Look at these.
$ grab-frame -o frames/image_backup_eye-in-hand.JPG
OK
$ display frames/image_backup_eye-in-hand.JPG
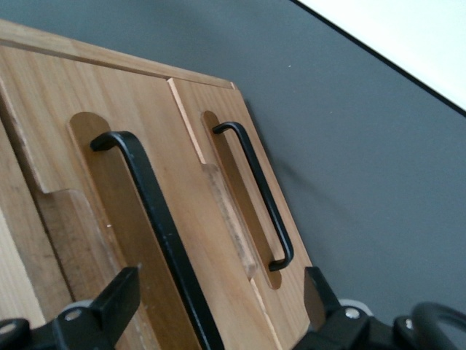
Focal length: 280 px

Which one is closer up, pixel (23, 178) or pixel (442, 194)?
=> pixel (23, 178)
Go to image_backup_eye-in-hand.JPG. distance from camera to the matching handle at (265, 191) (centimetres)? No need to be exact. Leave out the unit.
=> 30
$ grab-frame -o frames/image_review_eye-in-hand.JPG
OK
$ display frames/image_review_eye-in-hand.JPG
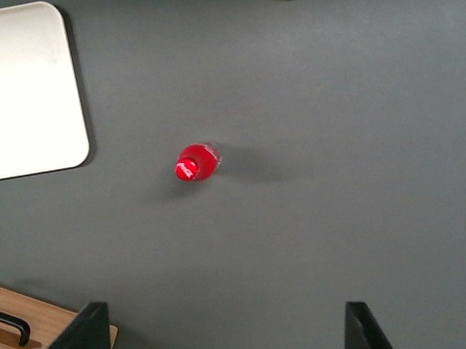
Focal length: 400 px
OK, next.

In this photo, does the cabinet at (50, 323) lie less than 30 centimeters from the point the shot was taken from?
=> Nope.
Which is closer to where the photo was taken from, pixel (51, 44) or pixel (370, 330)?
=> pixel (370, 330)
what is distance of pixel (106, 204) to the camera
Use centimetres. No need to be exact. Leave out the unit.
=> 69
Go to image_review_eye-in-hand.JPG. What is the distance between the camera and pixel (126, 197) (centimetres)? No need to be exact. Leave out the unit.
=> 68
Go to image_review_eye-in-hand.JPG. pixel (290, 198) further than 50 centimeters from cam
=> Yep.
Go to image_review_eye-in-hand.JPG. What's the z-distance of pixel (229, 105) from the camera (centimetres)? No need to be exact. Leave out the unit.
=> 65
